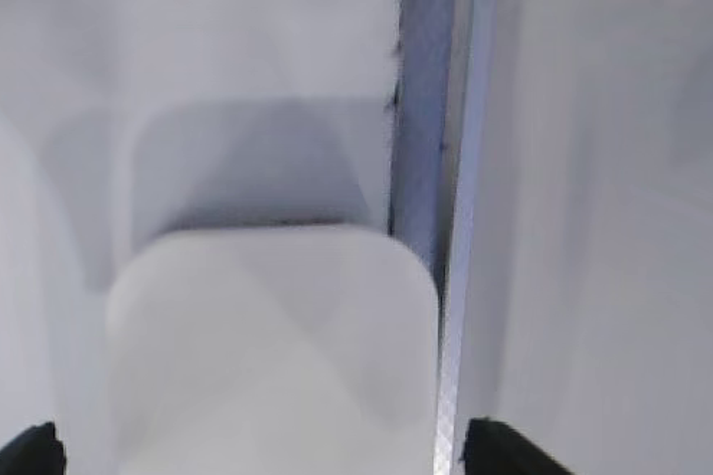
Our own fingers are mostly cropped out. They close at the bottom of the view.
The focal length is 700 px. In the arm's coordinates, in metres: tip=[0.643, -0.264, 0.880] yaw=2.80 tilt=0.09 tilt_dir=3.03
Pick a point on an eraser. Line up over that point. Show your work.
Eraser: pixel (274, 461)
Spot straight below the gripper: (256, 429)
Offset right in the picture ≈ 0.003 m
Offset up in the picture ≈ -0.006 m
Picture right, in the arm's axes = (cos(yaw), sin(yaw)) = (cos(2.80), sin(2.80)) = (-0.942, 0.335)
Picture up, in the arm's axes = (-sin(yaw), cos(yaw)) = (-0.335, -0.942)
Move = offset right × picture right + offset up × picture up = 0.003 × (-0.942, 0.335) + (-0.006) × (-0.335, -0.942) = (-0.001, 0.007) m
New position = tip + move = (0.643, -0.264) + (-0.001, 0.007) = (0.642, -0.257) m
Distance to move = √((-0.001)² + 0.007²) = 0.007 m
Lined up to begin with (within 0.02 m)? 0.007 < 0.02, so yes
